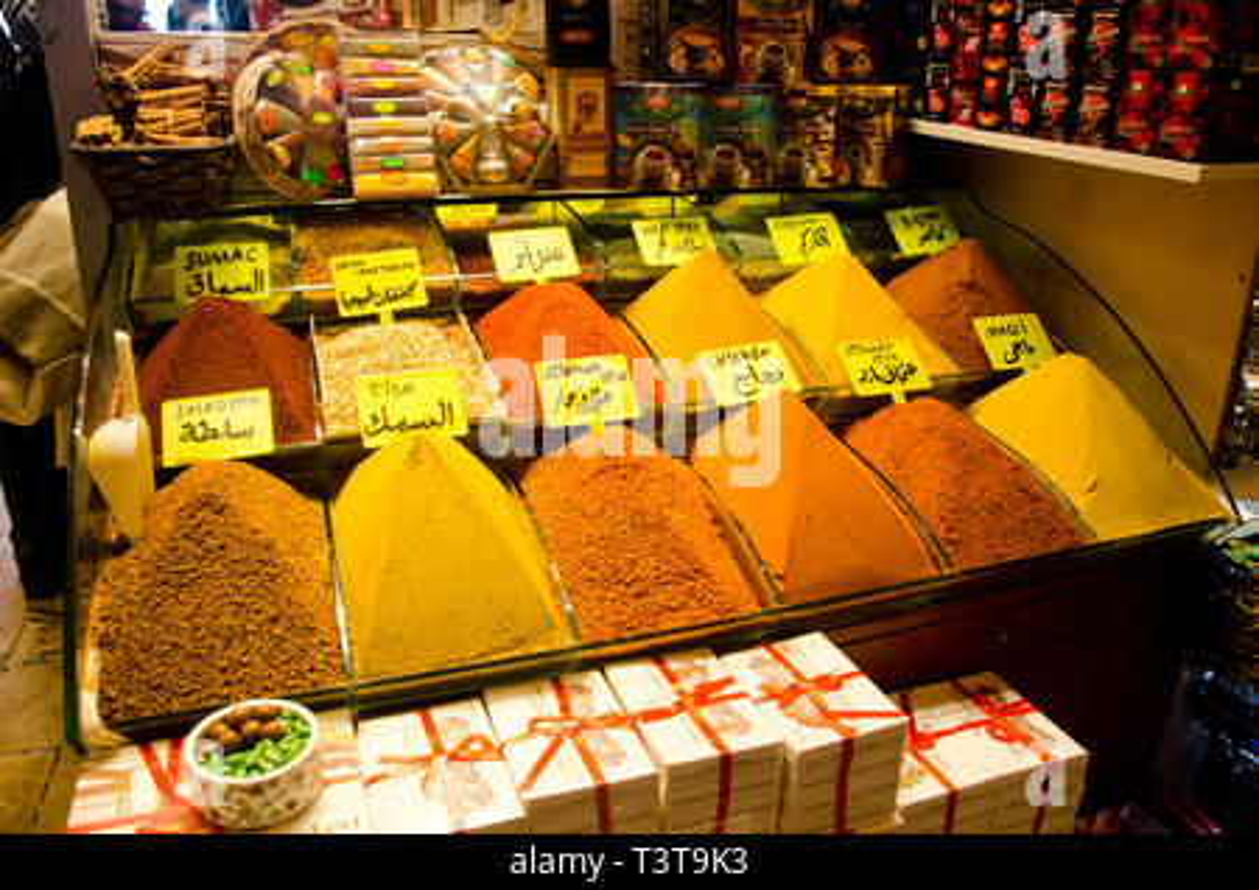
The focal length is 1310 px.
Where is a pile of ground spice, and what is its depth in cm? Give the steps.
Location: (216, 600)
Endpoints: (104, 717), (311, 502)
Size in pixels = √((311 − 104)² + (717 − 502)²) = 298 px
True size ≈ 26.9 cm
Distance = focal length × true size ÷ size in pixels = 1310 × 26.9 ÷ 298 = 118.3 cm
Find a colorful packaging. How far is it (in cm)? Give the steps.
Location: (737, 138)
Endpoints: (731, 186), (742, 88)
Size in pixels = √((742 − 731)² + (186 − 88)²) = 99 px
True size ≈ 12.3 cm
Distance = focal length × true size ÷ size in pixels = 1310 × 12.3 ÷ 99 = 162.8 cm
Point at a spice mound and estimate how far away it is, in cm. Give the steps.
Location: (1095, 449)
Endpoints: (1005, 384), (1221, 519)
Size in pixels = √((1221 − 1005)² + (519 − 384)²) = 255 px
True size ≈ 29.5 cm
Distance = focal length × true size ÷ size in pixels = 1310 × 29.5 ÷ 255 = 151.5 cm
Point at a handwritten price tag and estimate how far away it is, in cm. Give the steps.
Location: (216, 426)
Endpoints: (163, 438), (269, 415)
Size in pixels = √((269 − 163)² + (438 − 415)²) = 108 px
True size ≈ 11.0 cm
Distance = focal length × true size ÷ size in pixels = 1310 × 11.0 ÷ 108 = 133.4 cm
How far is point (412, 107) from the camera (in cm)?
148.0
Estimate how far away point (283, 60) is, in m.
1.44
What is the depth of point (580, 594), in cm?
127.3
